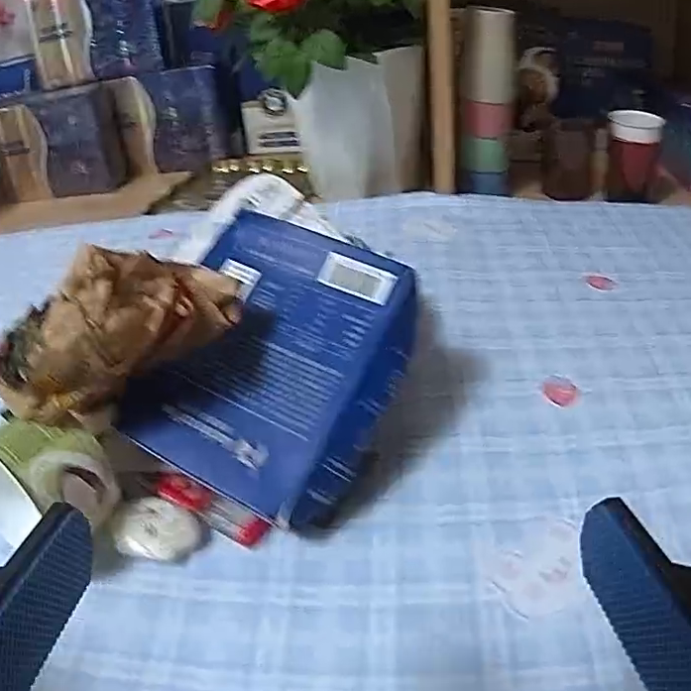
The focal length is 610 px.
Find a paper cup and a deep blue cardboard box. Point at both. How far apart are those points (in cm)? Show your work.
Paper cup: pixel (21, 471), depth ≈ 25.2 cm
Deep blue cardboard box: pixel (269, 416), depth ≈ 30.1 cm
Gap in the image plane ≈ 11.5 cm
Depth gap = 30.1 - 25.2 = 4.9 cm
Straight-line distance = sqrt(gap in the image plane^2 + depth gap^2) = sqrt(11.5^2 + 4.9^2) = 12.5 cm
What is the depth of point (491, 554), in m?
0.287
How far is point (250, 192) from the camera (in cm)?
39.4
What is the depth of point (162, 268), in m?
0.277
